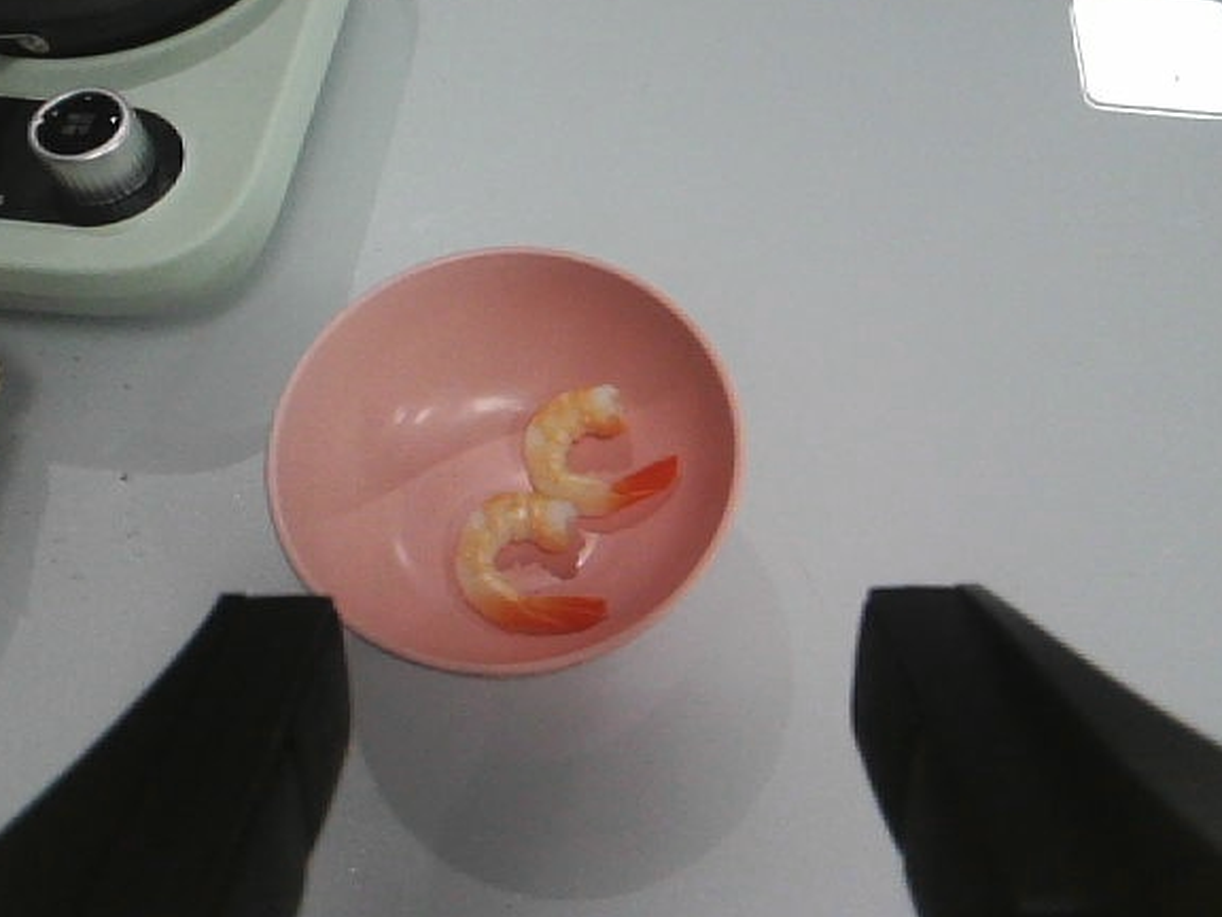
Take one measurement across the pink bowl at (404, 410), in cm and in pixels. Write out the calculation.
True size ≈ 13.3 cm
Edges: (268, 461), (741, 461)
Size in the image = 741 - 268 = 473 px
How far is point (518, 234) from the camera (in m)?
0.408
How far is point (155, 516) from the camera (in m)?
0.350
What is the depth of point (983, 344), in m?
0.381
